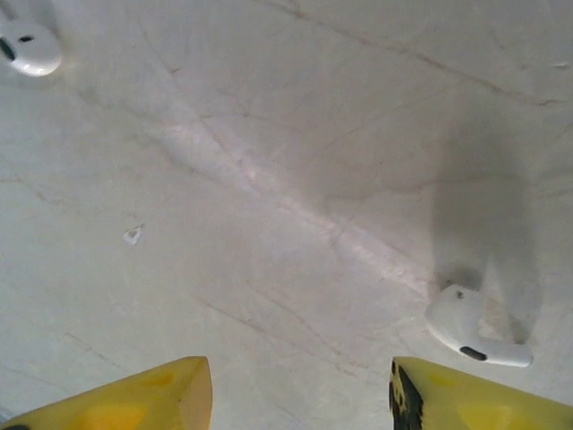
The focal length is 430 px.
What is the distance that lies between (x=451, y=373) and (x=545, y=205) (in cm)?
5.1

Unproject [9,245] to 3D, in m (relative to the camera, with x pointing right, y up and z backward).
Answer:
(-0.113, -0.012, -0.175)

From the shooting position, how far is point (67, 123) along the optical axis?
0.14 metres

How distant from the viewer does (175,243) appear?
0.477ft

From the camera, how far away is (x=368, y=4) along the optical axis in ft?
0.32

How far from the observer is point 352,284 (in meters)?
0.13

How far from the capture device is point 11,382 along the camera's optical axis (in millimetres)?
221

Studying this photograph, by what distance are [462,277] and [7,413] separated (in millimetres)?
254

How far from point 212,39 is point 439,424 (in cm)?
10.1

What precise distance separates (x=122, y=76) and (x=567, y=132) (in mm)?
117

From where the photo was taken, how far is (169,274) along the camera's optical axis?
0.15 meters

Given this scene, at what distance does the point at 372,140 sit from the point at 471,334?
0.06 m

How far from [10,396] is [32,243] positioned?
11.4cm

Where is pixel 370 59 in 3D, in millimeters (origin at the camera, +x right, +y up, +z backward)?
(20, 37, -102)

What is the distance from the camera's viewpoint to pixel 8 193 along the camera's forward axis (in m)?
0.16

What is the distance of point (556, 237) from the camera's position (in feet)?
0.34

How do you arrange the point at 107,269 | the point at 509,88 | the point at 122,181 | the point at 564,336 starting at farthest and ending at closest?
the point at 107,269, the point at 122,181, the point at 564,336, the point at 509,88

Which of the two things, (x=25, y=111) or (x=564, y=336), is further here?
(x=25, y=111)

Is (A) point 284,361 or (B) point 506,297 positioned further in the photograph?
(A) point 284,361

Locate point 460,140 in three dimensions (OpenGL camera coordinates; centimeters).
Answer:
(4.2, 1.8, -10.3)

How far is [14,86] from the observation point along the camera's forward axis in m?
0.14

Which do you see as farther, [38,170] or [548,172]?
[38,170]

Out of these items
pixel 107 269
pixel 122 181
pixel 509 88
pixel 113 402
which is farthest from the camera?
pixel 107 269
